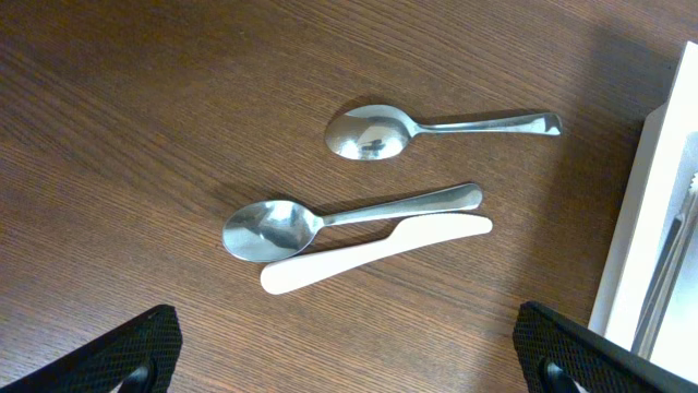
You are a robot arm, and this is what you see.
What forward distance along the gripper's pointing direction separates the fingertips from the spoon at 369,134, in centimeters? About 18.8 centimeters.
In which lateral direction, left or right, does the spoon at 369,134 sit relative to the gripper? Right.
